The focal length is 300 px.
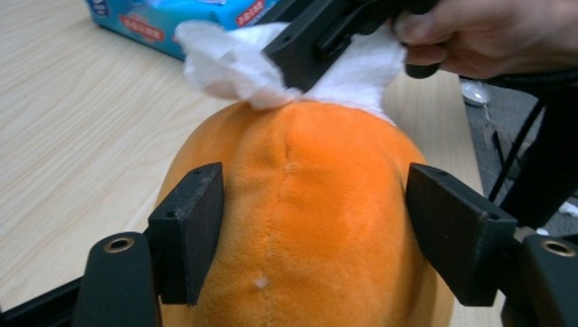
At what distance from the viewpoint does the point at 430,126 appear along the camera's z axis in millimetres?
273

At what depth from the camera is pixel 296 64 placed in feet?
0.354

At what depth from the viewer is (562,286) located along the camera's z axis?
0.050 m

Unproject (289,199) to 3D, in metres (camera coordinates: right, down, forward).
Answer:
(0.000, 0.010, 0.080)

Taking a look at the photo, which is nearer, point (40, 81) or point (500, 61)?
point (500, 61)

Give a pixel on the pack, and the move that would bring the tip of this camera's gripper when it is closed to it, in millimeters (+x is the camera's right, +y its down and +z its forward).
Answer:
[164, 21], offset (-128, -143, 165)

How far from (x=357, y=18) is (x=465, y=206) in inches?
3.18

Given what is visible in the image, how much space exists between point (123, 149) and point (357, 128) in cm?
19.6

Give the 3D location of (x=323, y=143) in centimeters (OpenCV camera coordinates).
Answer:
(1.0, -0.6, 8.7)

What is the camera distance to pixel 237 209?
8.4 cm

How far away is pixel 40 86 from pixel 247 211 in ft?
0.956

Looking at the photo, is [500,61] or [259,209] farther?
[500,61]

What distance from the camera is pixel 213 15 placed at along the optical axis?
25.4 cm

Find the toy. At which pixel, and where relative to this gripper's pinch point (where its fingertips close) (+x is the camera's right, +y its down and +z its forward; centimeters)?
(300,198), offset (-0.6, 0.2, -3.3)

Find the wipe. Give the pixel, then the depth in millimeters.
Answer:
(232, 61), 89 millimeters

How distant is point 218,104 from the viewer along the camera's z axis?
26.7 cm

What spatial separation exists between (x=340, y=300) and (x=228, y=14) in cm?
26.2

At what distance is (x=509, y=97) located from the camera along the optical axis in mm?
1535

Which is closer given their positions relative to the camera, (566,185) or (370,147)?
(370,147)

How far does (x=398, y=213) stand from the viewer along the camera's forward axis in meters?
0.086
